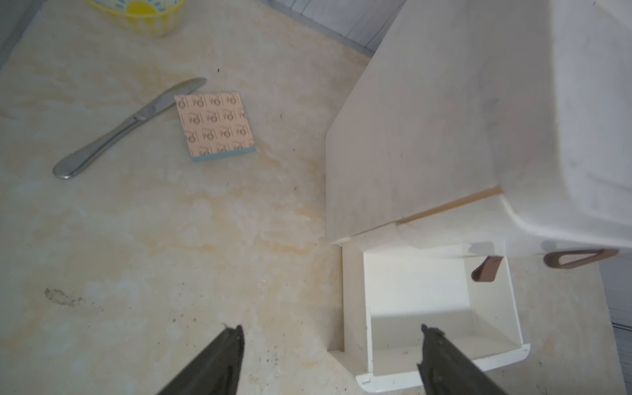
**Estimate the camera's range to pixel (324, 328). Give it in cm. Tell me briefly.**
28.4 centimeters.

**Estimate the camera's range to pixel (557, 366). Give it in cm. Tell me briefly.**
41.8 centimeters.

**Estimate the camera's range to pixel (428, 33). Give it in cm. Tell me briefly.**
15.6 centimeters.

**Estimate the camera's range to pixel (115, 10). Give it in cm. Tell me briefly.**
25.2 centimeters.

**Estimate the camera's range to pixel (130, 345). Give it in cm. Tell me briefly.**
21.6 centimeters.

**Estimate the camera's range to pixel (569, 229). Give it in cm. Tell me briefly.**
9.8 centimeters.

